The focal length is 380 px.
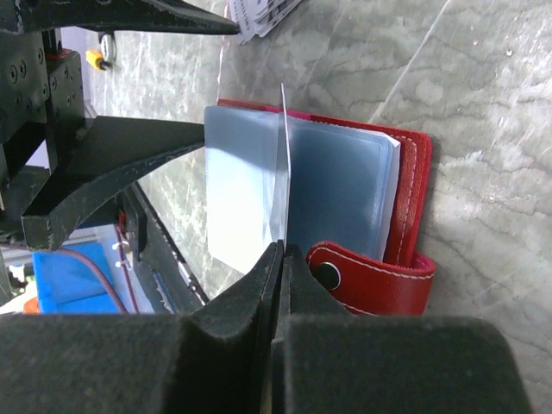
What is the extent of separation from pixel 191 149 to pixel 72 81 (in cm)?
6.9

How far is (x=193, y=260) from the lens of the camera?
327 millimetres

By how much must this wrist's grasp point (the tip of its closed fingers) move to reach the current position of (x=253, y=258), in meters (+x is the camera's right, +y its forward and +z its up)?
(-0.016, 0.060, -0.010)

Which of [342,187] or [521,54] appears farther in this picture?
[342,187]

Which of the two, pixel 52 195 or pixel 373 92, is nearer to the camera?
pixel 373 92

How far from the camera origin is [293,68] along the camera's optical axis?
175 mm

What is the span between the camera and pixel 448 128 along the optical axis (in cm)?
11.3

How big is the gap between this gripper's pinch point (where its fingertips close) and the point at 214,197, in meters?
0.094

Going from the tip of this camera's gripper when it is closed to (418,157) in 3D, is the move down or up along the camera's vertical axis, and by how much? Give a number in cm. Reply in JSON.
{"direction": "up", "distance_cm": 3.4}

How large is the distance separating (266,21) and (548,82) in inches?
4.95

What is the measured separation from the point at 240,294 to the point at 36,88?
0.133 m

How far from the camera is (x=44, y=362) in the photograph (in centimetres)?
3.2

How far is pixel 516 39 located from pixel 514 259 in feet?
0.195

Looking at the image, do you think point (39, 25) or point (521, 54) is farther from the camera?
point (39, 25)

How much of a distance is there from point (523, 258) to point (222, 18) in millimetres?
178

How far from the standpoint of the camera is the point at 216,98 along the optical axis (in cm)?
24.8

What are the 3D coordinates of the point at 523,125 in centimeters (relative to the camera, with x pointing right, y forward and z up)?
(6.6, 9.4, 2.2)

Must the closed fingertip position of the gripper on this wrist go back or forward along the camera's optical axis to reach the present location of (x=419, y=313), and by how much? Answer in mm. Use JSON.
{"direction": "back", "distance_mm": 34}

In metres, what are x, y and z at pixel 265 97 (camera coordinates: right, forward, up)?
(-0.005, 0.198, 0.058)

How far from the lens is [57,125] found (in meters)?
0.186

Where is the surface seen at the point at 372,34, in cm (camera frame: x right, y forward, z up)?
(3.5, 13.3, 6.2)

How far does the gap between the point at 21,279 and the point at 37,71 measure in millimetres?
1414

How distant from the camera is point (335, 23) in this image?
148 mm

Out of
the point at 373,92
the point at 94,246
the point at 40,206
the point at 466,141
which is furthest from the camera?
the point at 94,246

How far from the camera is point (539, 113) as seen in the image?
9.1 centimetres

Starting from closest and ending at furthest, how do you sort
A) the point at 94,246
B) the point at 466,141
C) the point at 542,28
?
the point at 542,28
the point at 466,141
the point at 94,246

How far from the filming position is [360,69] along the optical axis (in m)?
0.139
